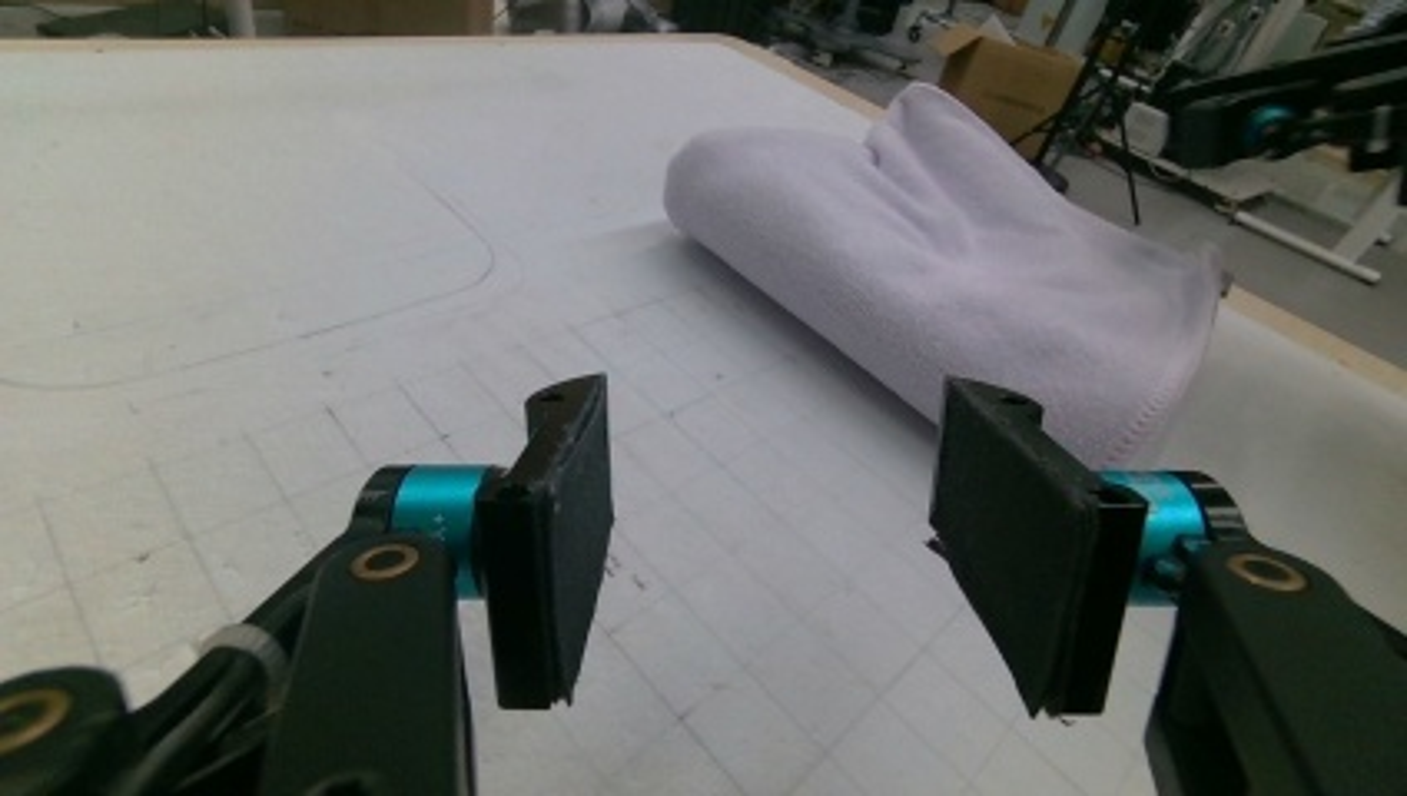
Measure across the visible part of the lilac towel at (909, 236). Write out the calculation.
Physical size: about 17.4 cm
Edge pixels: (744, 130), (1174, 407)
Apparent size = sqrt((1174 - 744)^2 + (407 - 130)^2) = 511 px
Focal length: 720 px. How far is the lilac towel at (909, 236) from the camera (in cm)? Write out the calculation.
Depth = focal length * physical size / apparent size = 720 * 17.4 / 511 = 24.5 cm
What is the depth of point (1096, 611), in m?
0.07
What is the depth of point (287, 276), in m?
0.23
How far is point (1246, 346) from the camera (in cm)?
35.4
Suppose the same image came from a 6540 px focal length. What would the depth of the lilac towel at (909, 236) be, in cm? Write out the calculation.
Depth = focal length * physical size / apparent size = 6540 * 17.4 / 511 = 222.7 cm
